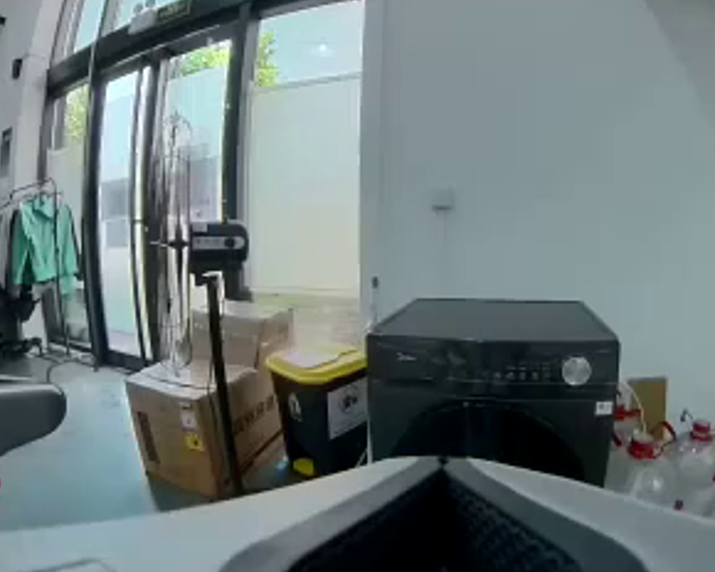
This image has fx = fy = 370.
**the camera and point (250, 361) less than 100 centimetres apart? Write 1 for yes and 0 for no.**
0

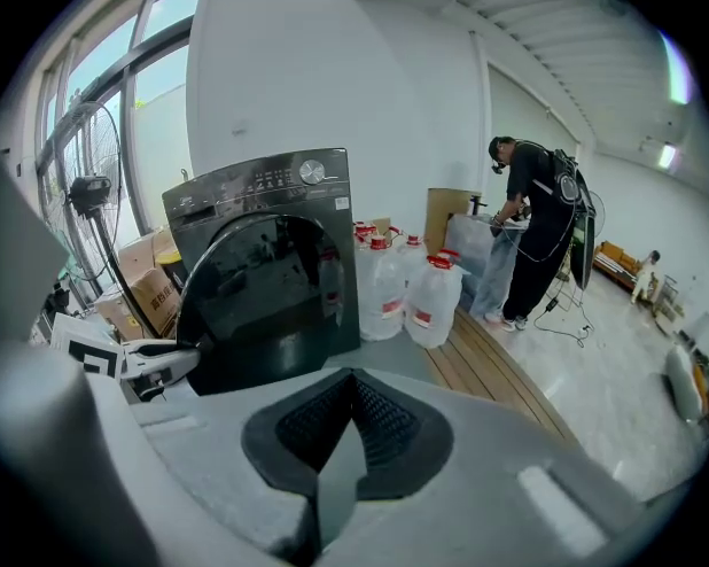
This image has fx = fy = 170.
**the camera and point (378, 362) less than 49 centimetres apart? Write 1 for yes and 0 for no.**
0

